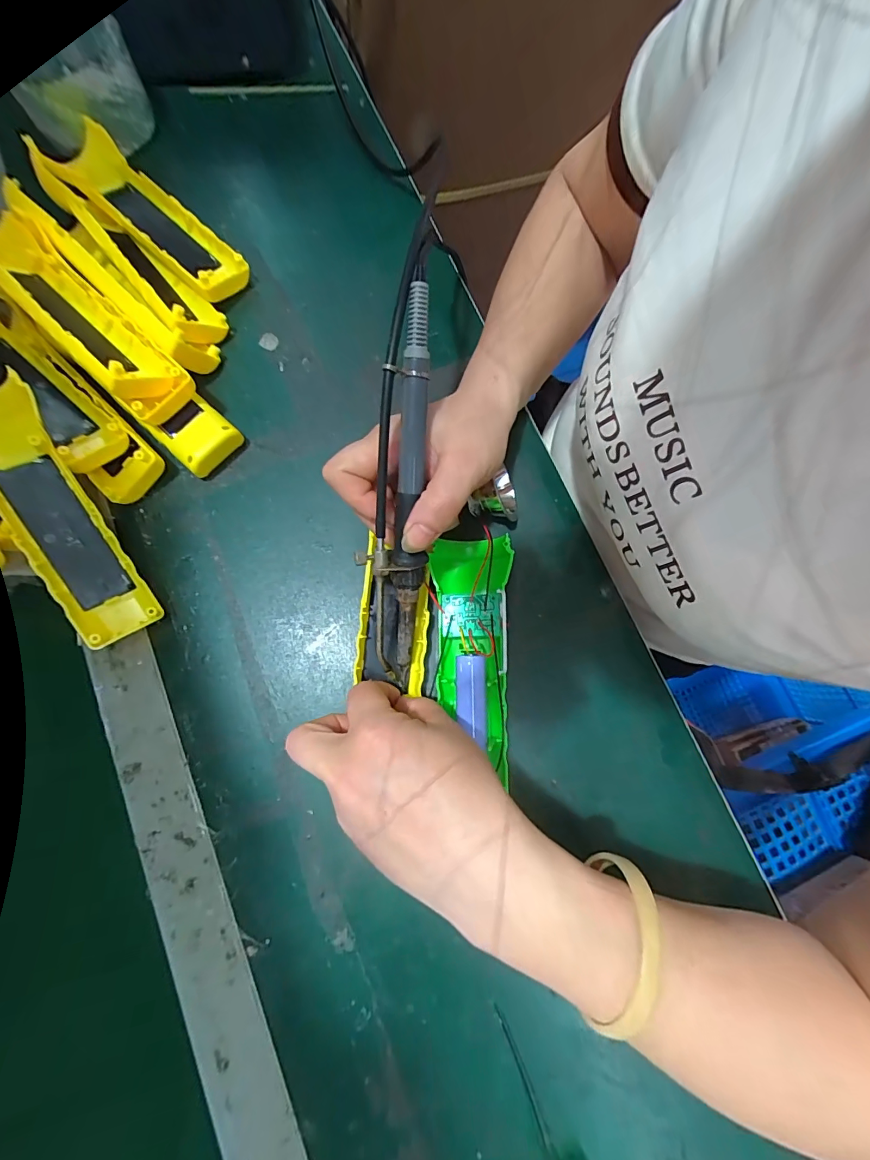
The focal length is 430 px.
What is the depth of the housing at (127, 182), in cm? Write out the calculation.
Edges: (80, 149), (244, 290)
Actual size ≈ 16.1 cm
Apparent size = sqrt((244 - 80)^2 + (290 - 149)^2) = 216 px
Depth = focal length * actual size / apparent size = 430 * 16.1 / 216 = 32.1 cm
